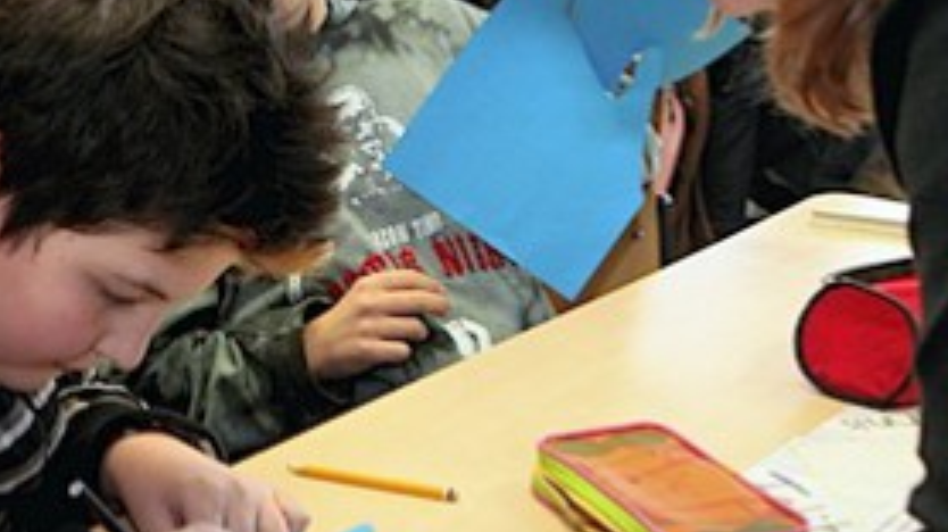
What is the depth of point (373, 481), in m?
1.435
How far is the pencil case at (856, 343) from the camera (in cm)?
161.9
